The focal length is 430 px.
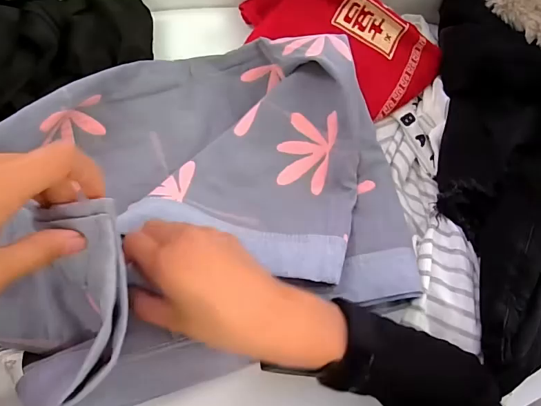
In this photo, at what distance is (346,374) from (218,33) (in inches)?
13.49

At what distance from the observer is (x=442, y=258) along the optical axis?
367mm

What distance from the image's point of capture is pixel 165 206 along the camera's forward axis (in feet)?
1.02

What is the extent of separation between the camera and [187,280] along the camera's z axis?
9.39 inches

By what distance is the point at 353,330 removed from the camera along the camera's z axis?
0.25 m

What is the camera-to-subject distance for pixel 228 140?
0.36 m

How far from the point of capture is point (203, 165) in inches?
13.80

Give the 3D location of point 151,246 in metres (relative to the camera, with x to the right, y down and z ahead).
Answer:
(-0.074, 0.027, 0.255)

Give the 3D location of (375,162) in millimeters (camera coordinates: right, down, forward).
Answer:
(95, -37, 371)

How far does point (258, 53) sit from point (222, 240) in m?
0.23

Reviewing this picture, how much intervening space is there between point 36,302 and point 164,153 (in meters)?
0.17

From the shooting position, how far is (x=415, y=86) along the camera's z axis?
425 millimetres

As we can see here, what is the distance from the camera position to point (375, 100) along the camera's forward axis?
415mm

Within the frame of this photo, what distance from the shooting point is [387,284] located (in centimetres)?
33.2

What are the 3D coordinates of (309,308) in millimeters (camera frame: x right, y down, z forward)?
(25, 62, 253)
